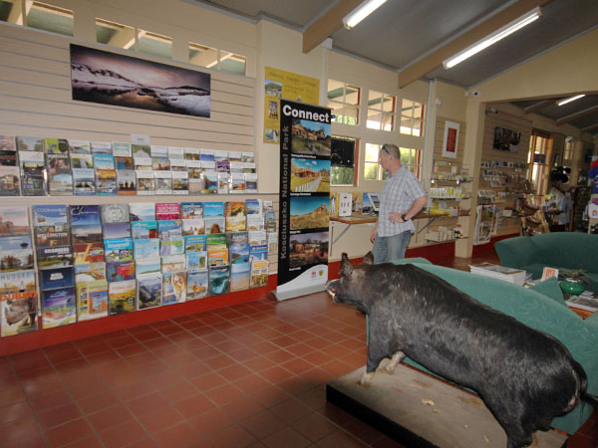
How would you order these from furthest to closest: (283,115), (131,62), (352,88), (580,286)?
(352,88) > (283,115) > (131,62) > (580,286)

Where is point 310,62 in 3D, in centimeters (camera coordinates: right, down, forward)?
(17, -224, 495)

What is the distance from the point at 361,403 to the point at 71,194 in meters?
3.20

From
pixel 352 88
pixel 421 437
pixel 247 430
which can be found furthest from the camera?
pixel 352 88

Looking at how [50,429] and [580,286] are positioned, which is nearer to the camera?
[50,429]

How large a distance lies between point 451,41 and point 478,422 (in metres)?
5.42

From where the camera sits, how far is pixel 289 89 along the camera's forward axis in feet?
15.8

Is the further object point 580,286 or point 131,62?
point 131,62

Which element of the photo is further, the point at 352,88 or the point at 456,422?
the point at 352,88

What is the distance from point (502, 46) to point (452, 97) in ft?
4.36

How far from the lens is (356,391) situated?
2.40 metres

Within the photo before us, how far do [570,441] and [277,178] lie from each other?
391cm

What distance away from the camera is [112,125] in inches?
147

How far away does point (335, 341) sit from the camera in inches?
143

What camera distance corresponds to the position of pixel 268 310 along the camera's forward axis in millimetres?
4487

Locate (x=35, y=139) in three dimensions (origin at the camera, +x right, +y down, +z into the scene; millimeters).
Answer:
(-2379, -762, 3362)

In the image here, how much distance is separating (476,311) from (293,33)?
4299 millimetres

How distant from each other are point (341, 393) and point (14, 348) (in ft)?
9.81

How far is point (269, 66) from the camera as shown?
15.0ft

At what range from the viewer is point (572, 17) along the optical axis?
5429mm

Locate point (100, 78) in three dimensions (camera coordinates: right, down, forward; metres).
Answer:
(-1.93, -1.42, 3.59)

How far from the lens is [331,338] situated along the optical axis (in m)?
3.70

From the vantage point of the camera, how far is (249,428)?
7.81 feet
